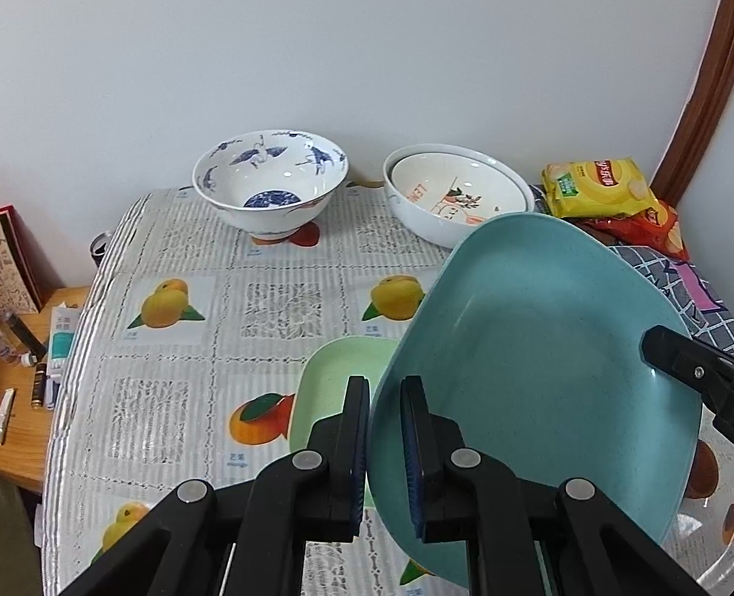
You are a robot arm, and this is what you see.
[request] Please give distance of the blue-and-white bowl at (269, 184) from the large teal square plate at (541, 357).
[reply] Best guess: 418 millimeters.
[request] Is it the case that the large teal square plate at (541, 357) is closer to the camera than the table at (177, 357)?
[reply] Yep.
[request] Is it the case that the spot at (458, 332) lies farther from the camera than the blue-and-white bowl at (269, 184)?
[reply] Nope.
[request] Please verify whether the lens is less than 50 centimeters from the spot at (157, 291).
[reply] Yep.
